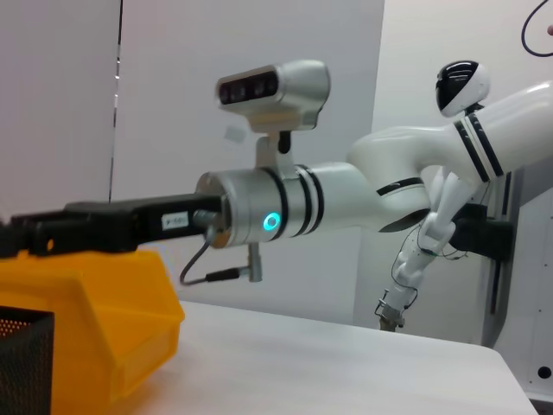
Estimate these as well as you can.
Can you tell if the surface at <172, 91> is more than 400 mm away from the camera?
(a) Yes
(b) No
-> a
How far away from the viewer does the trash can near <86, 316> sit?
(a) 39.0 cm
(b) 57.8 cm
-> a
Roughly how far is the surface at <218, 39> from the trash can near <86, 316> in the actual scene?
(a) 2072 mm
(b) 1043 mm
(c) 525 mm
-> c
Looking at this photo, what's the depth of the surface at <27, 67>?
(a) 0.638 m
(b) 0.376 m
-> a
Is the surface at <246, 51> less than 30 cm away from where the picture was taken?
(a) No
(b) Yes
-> a
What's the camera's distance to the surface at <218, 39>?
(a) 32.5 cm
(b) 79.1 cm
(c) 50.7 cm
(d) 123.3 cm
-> b
